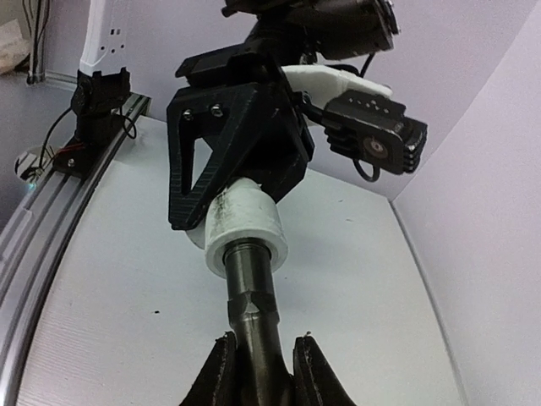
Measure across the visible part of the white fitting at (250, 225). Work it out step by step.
Physical size: about 3.4 cm
Opposite edges: (205, 231), (280, 222)
Size in pixels = sqrt((280 - 205)^2 + (231 - 222)^2) = 76 px
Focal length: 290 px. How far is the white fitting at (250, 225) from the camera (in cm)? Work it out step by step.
Distance from the camera = focal length * physical size / size in pixels = 290 * 3.4 / 76 = 13.0 cm
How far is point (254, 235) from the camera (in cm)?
12.1
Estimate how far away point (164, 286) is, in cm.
36.2
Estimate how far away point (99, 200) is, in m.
0.410
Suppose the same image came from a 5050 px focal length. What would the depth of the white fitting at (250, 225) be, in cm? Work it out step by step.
Distance from the camera = focal length * physical size / size in pixels = 5050 * 3.4 / 76 = 225.9 cm
